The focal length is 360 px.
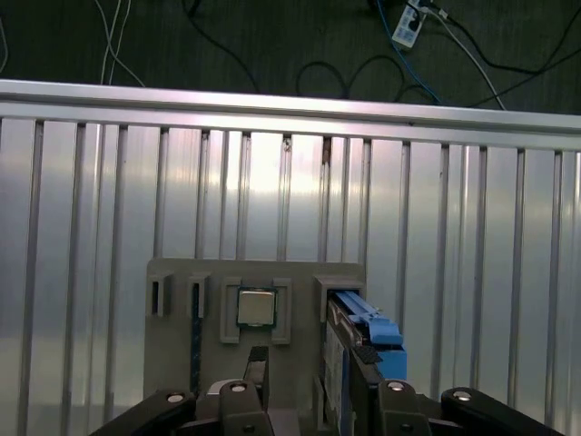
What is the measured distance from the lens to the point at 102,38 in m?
1.180

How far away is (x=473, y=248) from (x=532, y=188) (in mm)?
89

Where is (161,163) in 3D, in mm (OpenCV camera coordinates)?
(-125, -57, 354)

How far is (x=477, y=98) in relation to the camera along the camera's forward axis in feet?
4.033

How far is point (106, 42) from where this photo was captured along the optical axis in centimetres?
117.9

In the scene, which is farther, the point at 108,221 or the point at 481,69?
the point at 481,69

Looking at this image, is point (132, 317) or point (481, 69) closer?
point (132, 317)

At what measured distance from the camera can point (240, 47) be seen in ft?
3.880

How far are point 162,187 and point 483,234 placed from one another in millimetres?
325

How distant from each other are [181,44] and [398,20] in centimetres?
73.2

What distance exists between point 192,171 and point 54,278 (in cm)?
16.8

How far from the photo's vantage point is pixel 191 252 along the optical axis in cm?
35.0

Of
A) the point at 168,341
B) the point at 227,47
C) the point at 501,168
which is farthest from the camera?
the point at 227,47

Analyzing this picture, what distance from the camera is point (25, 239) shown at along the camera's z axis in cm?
34.4

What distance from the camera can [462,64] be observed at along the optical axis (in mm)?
1225

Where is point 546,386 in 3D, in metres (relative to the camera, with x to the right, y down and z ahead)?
(0.262, 0.167, 0.363)

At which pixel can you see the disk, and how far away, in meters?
(362, 329), 0.212 meters

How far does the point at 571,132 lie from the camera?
1.209 ft
